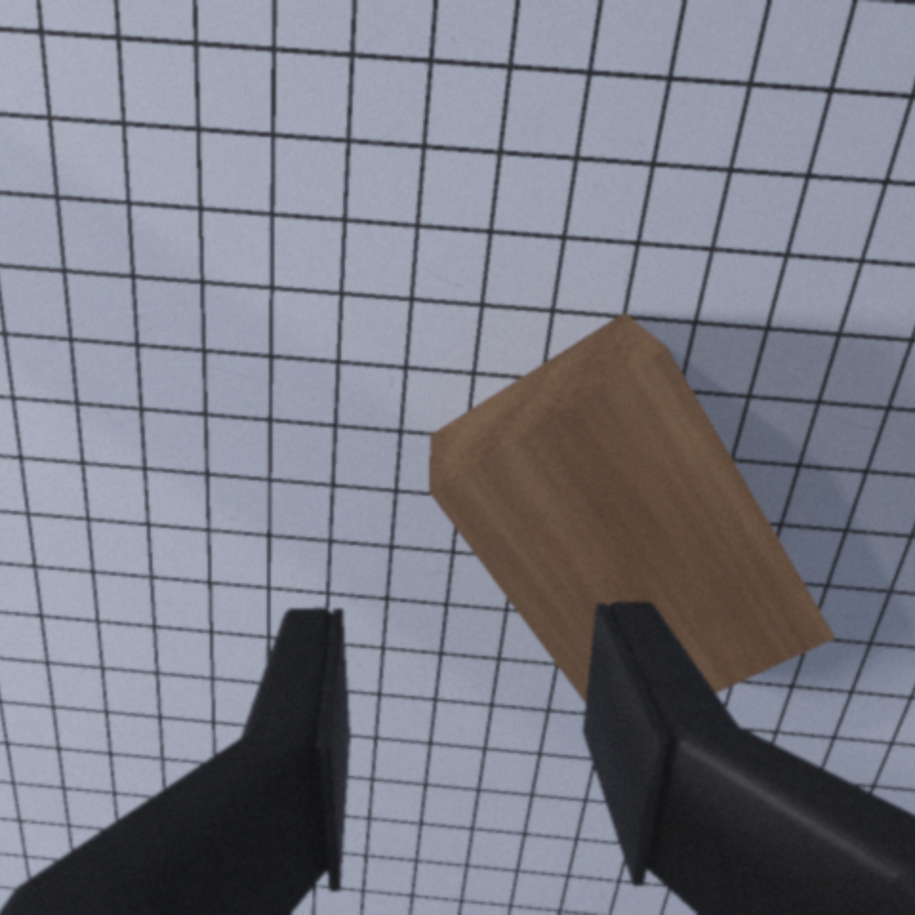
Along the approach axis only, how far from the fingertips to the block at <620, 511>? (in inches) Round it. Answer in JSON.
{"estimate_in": 2}
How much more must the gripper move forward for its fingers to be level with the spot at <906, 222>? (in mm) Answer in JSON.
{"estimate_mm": 94}
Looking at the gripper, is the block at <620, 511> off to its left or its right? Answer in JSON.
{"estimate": "right"}
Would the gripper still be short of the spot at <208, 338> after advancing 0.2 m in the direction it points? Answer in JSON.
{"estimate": false}
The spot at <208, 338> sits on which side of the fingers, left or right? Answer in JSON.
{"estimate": "left"}
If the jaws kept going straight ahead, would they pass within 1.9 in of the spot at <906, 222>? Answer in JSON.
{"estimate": false}
